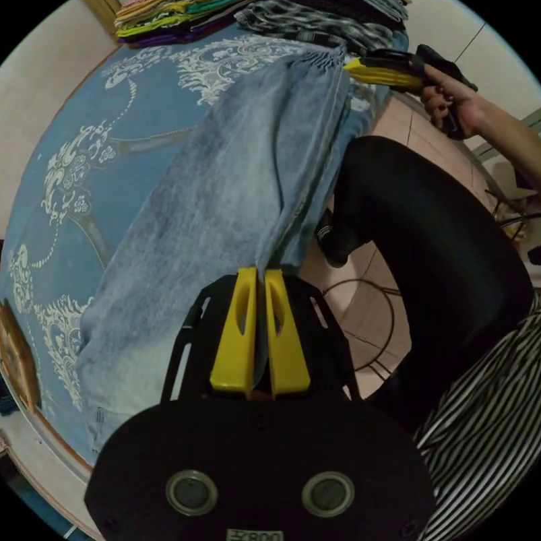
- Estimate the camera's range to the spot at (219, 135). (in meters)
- 0.296m
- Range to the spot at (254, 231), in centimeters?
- 29.4cm
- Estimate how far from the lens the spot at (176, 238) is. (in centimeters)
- 30.2cm
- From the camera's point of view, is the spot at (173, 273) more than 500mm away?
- no
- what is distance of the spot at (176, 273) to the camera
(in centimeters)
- 30.0cm
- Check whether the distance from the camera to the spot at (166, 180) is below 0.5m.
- yes
